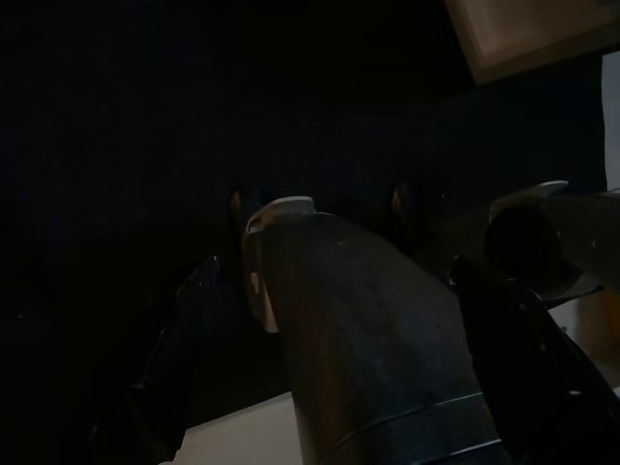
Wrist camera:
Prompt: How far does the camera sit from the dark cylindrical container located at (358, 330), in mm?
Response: It's 130 mm away.

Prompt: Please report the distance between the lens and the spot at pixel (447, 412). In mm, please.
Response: Close to 99 mm.

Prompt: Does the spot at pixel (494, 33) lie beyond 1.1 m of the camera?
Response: no

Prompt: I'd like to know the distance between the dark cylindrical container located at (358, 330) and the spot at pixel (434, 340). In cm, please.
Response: 2.4 cm

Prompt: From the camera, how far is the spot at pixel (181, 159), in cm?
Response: Roughly 57.5 cm from the viewpoint.

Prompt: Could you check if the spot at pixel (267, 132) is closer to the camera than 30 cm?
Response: no

